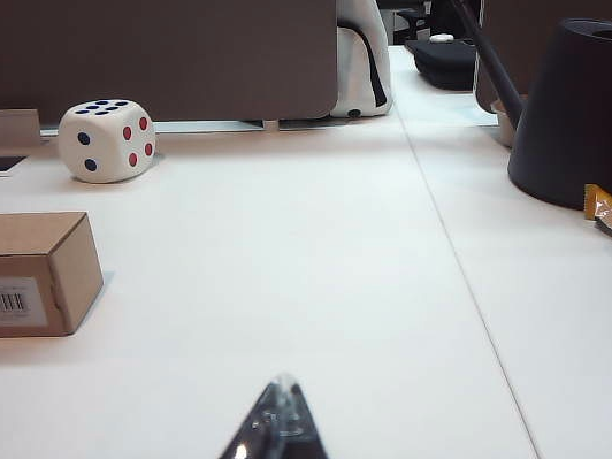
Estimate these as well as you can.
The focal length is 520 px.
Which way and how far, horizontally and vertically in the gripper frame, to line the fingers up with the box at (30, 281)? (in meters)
Move 0.198m left and 0.160m down.

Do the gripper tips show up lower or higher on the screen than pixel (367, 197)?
In the picture, the gripper tips appear lower than pixel (367, 197).

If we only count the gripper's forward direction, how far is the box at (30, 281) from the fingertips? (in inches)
7.8in or so.

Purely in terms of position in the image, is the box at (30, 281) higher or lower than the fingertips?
In the image, the box at (30, 281) appears higher than the fingertips.

